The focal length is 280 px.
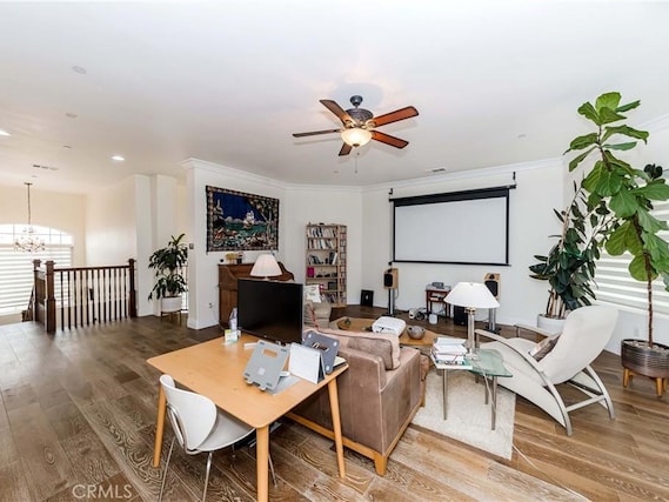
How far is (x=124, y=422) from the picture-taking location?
2317 millimetres

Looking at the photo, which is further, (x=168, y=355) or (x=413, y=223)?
(x=413, y=223)

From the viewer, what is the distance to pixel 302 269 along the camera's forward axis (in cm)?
655

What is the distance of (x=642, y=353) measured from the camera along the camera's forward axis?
2.60m

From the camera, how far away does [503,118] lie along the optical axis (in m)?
3.06

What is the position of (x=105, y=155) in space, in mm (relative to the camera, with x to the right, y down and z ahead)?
(-3542, -1475, 4457)

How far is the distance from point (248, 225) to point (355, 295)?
9.52 ft

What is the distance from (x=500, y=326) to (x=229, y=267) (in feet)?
15.8

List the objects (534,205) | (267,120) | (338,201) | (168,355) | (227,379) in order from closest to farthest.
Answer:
(227,379), (168,355), (267,120), (534,205), (338,201)

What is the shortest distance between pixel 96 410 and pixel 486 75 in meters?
4.33

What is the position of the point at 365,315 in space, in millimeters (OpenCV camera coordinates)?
(617, 1290, 5628)

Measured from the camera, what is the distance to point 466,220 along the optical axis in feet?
17.2

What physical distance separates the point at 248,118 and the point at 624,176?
358 centimetres

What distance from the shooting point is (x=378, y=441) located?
5.71ft

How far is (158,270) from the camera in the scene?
581cm

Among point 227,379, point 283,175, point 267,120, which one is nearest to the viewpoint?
point 227,379

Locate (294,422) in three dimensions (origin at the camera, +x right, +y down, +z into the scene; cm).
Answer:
(-32, 138, 227)

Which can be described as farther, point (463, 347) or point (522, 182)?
point (522, 182)

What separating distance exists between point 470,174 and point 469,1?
3992 mm

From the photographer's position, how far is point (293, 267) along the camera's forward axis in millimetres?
6544

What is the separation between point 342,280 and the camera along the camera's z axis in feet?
21.2

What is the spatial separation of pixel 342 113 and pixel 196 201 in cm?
336

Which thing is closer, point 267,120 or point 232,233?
point 267,120
